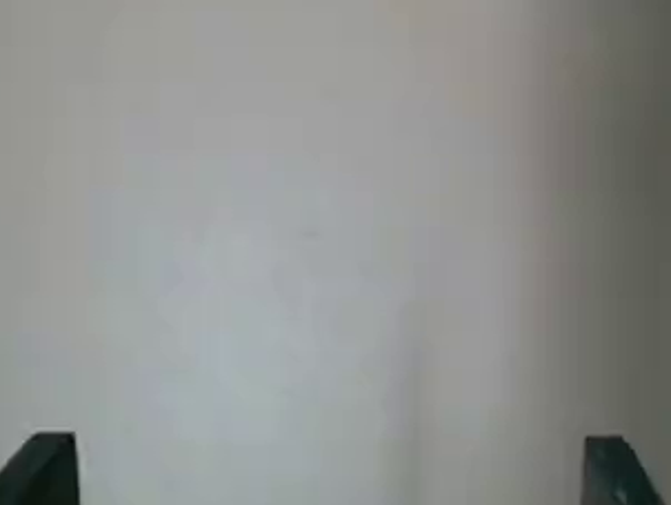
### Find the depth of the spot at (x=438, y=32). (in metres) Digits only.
0.655

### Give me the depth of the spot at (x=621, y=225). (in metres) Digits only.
0.658

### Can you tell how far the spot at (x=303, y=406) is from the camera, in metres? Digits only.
0.695

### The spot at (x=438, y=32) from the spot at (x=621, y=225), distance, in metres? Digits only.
0.206

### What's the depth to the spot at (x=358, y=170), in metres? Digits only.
0.671

